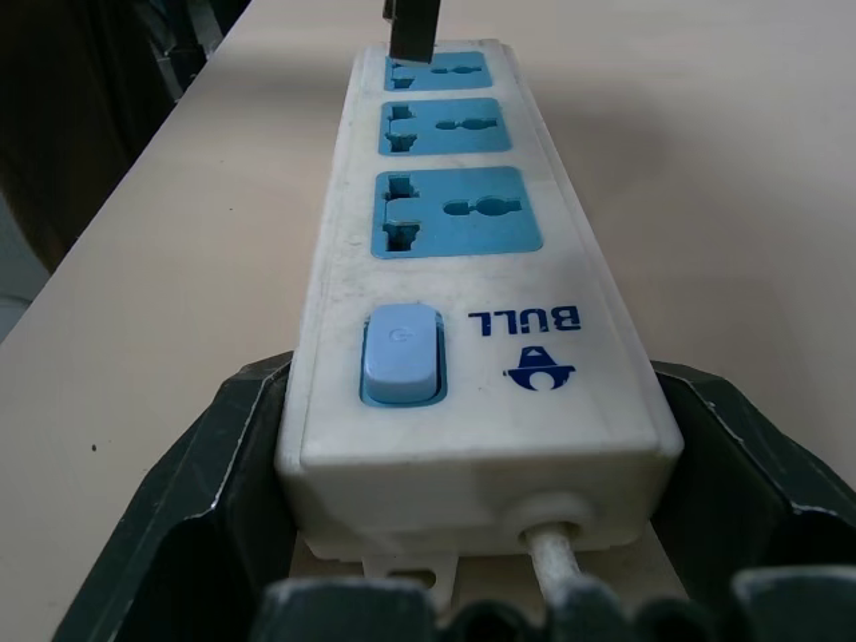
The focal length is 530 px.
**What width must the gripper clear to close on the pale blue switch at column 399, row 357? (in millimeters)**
Somewhere near 10 millimeters.

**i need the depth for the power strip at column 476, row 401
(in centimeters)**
It's 7.2 centimeters away.

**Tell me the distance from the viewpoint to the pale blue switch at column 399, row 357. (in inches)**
2.9 inches or so.

